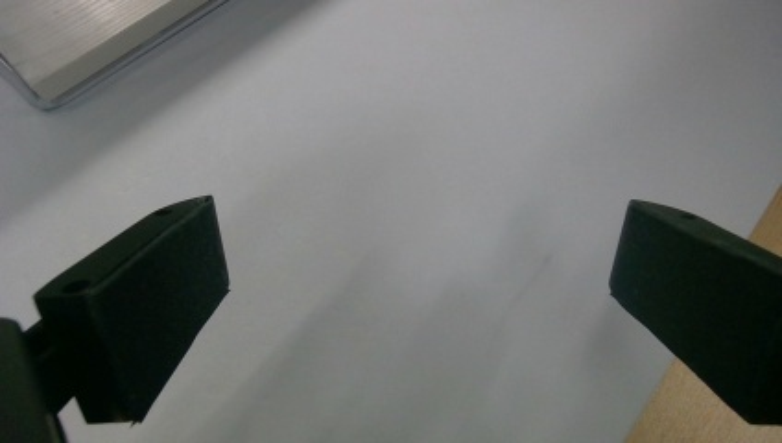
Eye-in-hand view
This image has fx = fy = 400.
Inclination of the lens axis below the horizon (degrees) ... 62
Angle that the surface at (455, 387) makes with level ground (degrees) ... 0
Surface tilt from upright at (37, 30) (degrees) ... 85
